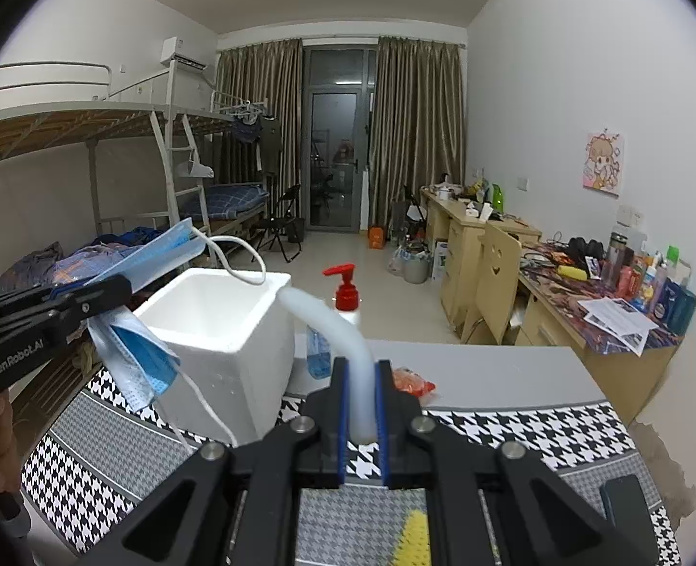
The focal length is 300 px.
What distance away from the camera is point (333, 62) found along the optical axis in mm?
3154

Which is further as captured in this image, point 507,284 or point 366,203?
point 366,203

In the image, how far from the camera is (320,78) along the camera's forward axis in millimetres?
3266

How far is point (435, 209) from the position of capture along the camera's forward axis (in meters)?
2.601

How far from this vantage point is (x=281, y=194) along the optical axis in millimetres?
3715

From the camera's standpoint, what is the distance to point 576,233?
1231 millimetres

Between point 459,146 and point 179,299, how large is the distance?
147.81 inches

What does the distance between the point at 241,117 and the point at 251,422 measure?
301.4 centimetres

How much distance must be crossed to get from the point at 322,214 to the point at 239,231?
1.256 metres

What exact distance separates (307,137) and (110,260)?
3102 mm

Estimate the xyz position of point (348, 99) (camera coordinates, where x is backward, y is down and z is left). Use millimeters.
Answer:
(-3374, -2421, 13)

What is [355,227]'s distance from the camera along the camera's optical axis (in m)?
4.049

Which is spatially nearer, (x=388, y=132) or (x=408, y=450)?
(x=408, y=450)

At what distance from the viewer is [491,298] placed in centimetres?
114.8

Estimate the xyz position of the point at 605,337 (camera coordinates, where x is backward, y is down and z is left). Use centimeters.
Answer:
(-52.4, 13.1, -64.5)

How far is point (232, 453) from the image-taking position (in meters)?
0.064

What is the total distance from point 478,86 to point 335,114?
1852mm

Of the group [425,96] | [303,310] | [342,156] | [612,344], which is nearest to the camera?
[303,310]

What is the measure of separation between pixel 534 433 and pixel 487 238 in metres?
1.026

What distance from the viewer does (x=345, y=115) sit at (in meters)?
3.464

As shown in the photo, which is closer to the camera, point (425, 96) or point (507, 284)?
point (507, 284)

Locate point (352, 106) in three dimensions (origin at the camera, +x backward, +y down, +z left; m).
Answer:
(-3.402, -2.324, -0.040)

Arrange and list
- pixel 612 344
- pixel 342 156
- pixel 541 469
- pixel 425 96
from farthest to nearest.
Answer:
pixel 342 156 > pixel 425 96 > pixel 612 344 > pixel 541 469
